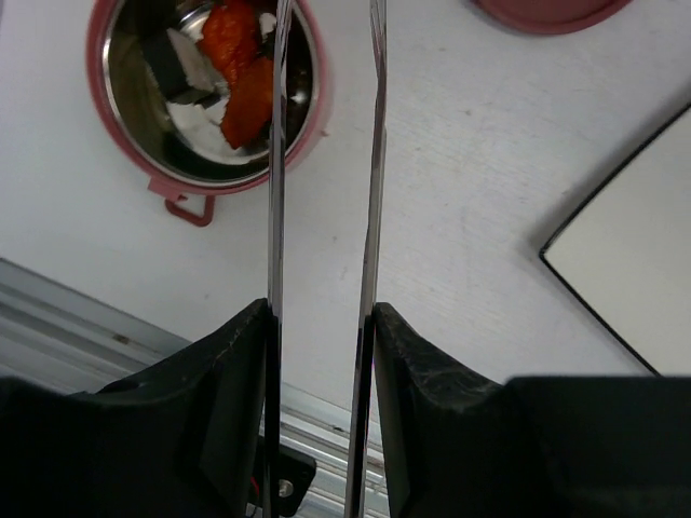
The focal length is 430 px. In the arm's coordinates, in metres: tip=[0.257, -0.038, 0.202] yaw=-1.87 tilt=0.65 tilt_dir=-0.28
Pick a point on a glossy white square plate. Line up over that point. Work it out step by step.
Glossy white square plate: pixel (620, 253)
Where the gripper would land: (335, 228)
Offset right in the picture ≈ 0.211 m
Offset up in the picture ≈ -0.013 m
Picture right, in the arm's axes = (cos(yaw), sin(yaw)) = (cos(-1.87), sin(-1.87)) = (-0.295, -0.956)
Picture up, in the arm's axes = (-sin(yaw), cos(yaw)) = (0.956, -0.295)
Move = offset right × picture right + offset up × picture up = 0.211 × (-0.295, -0.956) + (-0.013) × (0.956, -0.295) = (-0.075, -0.198) m
Target = tip + move = (0.257, -0.038) + (-0.075, -0.198) = (0.182, -0.236) m
Length of the move = √((-0.075)² + (-0.198)²) = 0.212 m
Already lined up (within 0.02 m)? 0.212 ≥ 0.02, so no
